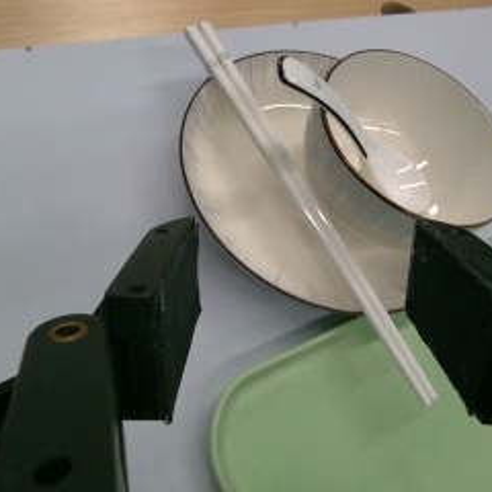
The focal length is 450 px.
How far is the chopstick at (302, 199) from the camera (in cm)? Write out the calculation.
Physical size ≈ 25.0 cm
Endpoints: (195, 27), (430, 402)
Apparent size = √((430 - 195)² + (402 - 27)²) = 443 px
Distance from the camera = focal length × physical size / apparent size = 450 × 25.0 / 443 = 25.4 cm
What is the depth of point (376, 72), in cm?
25.6
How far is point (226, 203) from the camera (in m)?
0.257
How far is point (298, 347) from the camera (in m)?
0.222
